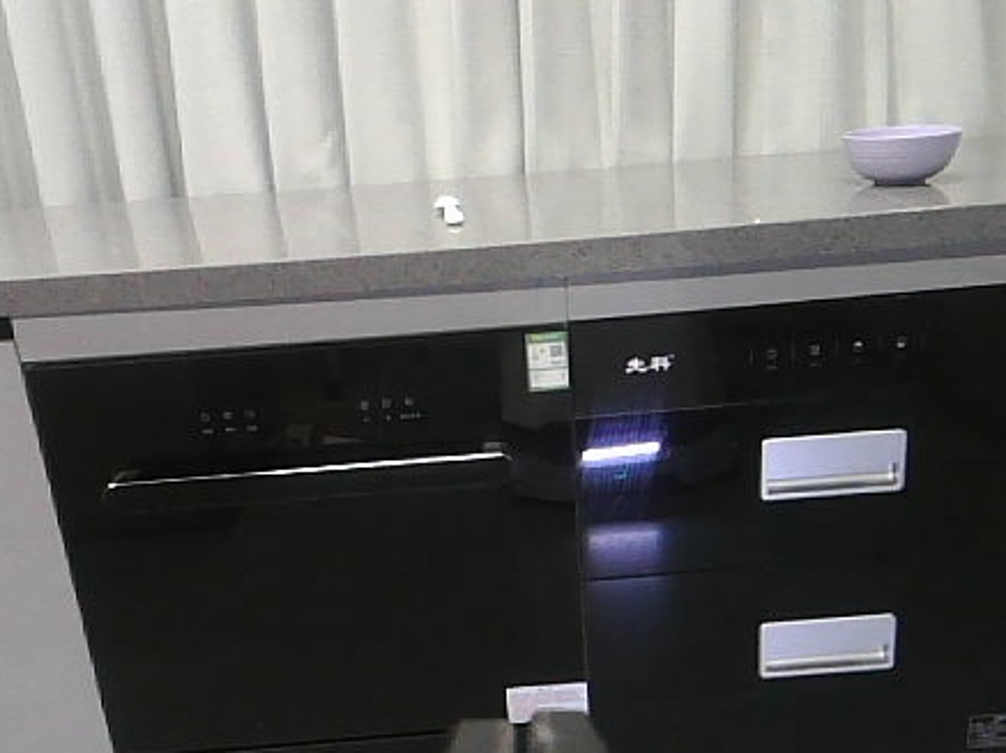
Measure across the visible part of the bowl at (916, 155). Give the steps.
True span ≈ 11.5 cm
Edge pixels: (848, 155), (954, 155)
Span in pixels = 954 - 848 = 106 px
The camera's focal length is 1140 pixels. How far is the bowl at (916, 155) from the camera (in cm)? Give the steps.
Distance from the camera = focal length · true span / span in pixels = 1140 · 11.5 / 106 = 123.7 cm
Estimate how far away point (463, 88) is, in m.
1.703
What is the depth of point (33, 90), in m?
1.723
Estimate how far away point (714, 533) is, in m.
1.321
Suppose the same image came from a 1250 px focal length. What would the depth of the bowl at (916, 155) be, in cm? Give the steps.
Distance from the camera = focal length · true span / span in pixels = 1250 · 11.5 / 106 = 135.6 cm
